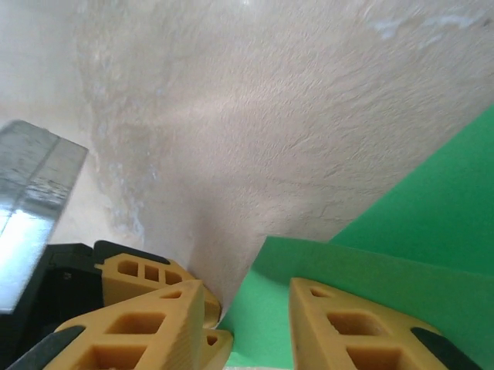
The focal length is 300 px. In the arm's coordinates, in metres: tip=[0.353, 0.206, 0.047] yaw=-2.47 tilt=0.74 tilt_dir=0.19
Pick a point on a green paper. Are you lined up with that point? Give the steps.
Green paper: at (451, 300)
Where the gripper would land if lowered vertically: (276, 274)
Gap right in the image ≈ 0.051 m
Gap up in the image ≈ 0.014 m, ignoring height (the point only appears below the landing spot because of the viewpoint)
Image right, in the arm's axes = (cos(yaw), sin(yaw)) = (cos(-2.47), sin(-2.47)) = (-0.783, -0.622)
Image up, in the arm's axes = (-sin(yaw), cos(yaw)) = (0.622, -0.783)
Move = gap right × image right + gap up × image up = 0.051 × (-0.783, -0.622) + 0.014 × (0.622, -0.783) = (-0.031, -0.043) m
New position = tip + move = (0.353, 0.206) + (-0.031, -0.043) = (0.322, 0.163) m
Distance to move = √((-0.031)² + (-0.043)²) = 0.053 m
Lined up (within 0.02 m)? 0.053 ≥ 0.02, so no
